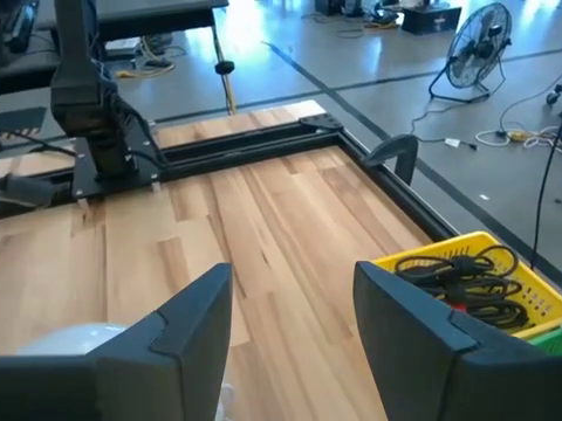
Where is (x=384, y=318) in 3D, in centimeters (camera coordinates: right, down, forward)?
(2.3, 2.5, 8.7)

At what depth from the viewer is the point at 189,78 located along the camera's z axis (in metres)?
3.231

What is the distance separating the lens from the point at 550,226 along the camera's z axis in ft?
5.650

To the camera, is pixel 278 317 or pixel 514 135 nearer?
pixel 278 317

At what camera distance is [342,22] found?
4.423 meters

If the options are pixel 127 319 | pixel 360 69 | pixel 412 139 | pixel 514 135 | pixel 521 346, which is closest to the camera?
pixel 521 346

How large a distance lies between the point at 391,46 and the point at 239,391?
3997 mm

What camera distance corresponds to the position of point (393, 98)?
2.809 m

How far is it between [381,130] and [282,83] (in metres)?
1.028

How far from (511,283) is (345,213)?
209 millimetres

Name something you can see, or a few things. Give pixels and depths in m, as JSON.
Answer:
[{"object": "yellow bin", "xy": [474, 278], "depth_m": 0.367}]

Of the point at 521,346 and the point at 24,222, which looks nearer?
the point at 521,346

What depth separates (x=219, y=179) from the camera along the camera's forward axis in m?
0.582

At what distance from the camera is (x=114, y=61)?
3560 mm

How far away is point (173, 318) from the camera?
0.069m

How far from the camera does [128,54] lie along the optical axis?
3536 mm

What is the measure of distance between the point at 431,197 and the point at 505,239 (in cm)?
37.5

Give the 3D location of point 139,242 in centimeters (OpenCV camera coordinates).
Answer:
(-18.0, 4.1, 47.5)
